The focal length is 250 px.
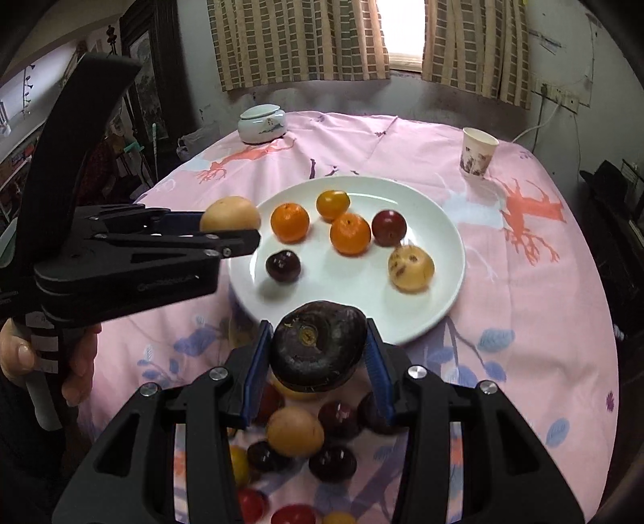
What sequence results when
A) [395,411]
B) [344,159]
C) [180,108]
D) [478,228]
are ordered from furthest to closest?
[180,108] → [344,159] → [478,228] → [395,411]

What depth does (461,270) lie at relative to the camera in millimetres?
211

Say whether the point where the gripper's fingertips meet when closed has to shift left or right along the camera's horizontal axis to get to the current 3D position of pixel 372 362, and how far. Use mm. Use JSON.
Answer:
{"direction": "right", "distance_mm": 21}

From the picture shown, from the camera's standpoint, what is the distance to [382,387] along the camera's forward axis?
77mm

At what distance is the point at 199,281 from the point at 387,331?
0.167 m

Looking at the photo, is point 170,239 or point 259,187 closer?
point 170,239

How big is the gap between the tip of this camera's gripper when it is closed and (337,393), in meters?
0.088

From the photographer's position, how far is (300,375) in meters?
0.104

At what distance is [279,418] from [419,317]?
145mm

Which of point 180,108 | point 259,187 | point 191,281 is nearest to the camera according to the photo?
point 191,281

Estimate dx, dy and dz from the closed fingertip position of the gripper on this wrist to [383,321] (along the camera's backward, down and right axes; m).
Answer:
(-0.089, 0.017, 0.058)

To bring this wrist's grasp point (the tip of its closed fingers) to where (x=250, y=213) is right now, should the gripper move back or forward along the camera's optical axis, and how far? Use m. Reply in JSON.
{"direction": "forward", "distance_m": 0.039}

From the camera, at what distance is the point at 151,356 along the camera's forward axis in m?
0.213

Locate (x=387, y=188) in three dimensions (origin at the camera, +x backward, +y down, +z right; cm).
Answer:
(-32.3, -10.4, 9.5)

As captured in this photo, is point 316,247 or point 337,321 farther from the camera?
point 316,247

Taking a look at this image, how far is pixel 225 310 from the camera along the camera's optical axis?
24.9 centimetres

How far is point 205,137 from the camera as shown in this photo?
999 mm

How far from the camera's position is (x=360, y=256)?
0.904ft

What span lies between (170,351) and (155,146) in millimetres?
1789

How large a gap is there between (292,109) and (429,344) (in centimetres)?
133.9

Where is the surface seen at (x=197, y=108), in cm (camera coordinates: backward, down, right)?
(-133.5, -108.8, -85.1)

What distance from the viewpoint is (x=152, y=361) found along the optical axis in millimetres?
209

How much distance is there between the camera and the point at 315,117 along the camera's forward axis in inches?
26.31

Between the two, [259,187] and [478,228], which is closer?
[478,228]

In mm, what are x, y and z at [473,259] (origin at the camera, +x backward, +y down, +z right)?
(-255, -5, 185)

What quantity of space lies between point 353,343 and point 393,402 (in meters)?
0.046

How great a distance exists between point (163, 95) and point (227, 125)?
53.3 cm
